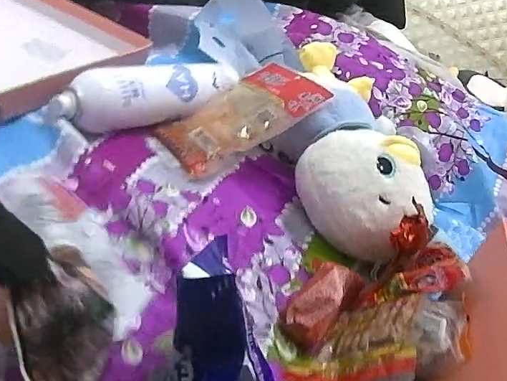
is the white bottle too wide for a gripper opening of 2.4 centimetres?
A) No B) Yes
B) Yes
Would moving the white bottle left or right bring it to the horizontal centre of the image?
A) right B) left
A) right
